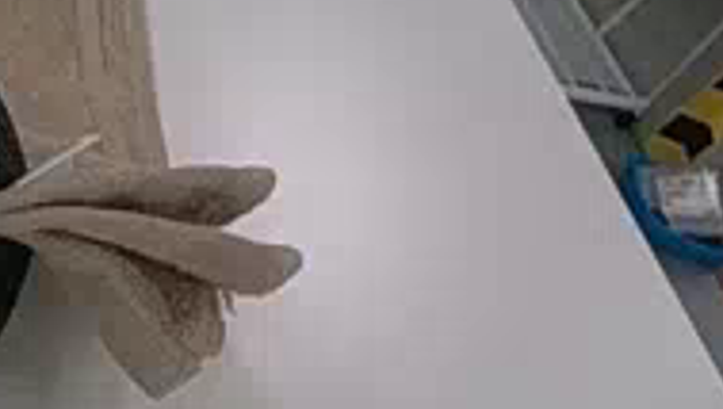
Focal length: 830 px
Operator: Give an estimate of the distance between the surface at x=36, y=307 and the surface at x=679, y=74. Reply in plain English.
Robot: The actual distance between the surface at x=36, y=307 and the surface at x=679, y=74 is close to 216.5 cm.
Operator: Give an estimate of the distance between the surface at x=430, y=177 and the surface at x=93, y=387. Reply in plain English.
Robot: The actual distance between the surface at x=430, y=177 and the surface at x=93, y=387 is close to 18.7 cm.
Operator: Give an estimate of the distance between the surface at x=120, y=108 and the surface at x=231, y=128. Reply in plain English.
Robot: The actual distance between the surface at x=120, y=108 and the surface at x=231, y=128 is close to 4.9 cm.
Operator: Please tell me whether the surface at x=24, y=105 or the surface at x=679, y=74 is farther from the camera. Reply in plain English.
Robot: Seen from the camera, of the surface at x=24, y=105 and the surface at x=679, y=74 the further one is the surface at x=679, y=74.
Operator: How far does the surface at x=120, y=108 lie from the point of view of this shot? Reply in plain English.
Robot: The surface at x=120, y=108 has a depth from the camera of 29.1 cm.
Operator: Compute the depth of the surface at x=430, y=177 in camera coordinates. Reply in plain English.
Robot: The z-distance from the camera to the surface at x=430, y=177 is 37.1 cm.
